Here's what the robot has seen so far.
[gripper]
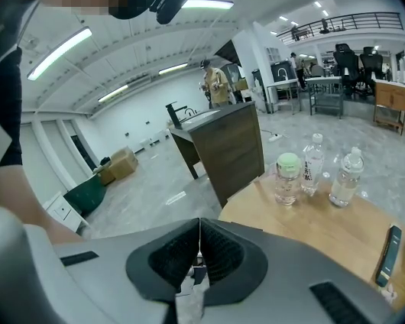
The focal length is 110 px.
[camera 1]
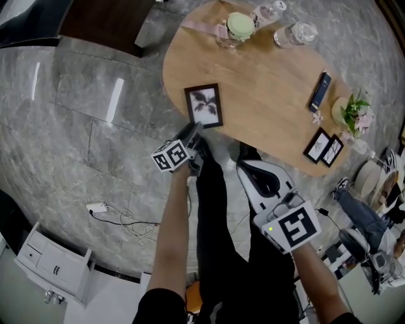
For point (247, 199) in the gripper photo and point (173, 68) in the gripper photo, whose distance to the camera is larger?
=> It's point (173, 68) in the gripper photo.
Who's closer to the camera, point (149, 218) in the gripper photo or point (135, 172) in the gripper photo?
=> Point (149, 218) in the gripper photo sits closer.
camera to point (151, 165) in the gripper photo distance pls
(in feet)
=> I'd say 9.1 ft.
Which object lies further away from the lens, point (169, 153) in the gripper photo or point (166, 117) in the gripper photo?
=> My answer is point (166, 117) in the gripper photo.
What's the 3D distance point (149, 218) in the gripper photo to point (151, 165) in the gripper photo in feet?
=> approx 5.9 ft
